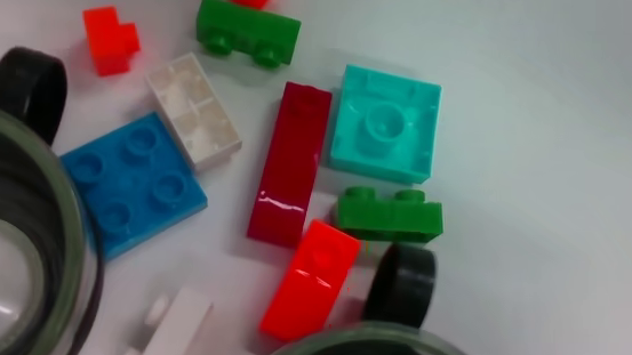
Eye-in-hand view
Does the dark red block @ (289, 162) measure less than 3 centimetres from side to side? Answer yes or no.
Yes
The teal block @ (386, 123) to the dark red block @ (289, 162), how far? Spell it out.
Three centimetres
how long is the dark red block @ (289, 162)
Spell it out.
Five centimetres
